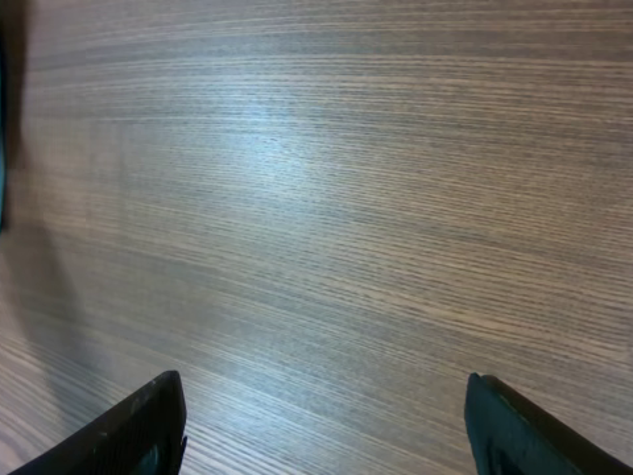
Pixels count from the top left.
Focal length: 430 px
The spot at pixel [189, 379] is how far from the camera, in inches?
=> roughly 13.3 in
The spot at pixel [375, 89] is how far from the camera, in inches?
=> roughly 10.1 in
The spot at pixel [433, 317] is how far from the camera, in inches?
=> roughly 9.8 in
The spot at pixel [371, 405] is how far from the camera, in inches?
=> roughly 10.6 in
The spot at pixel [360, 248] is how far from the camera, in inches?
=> roughly 10.5 in
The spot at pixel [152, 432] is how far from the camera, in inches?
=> roughly 3.1 in
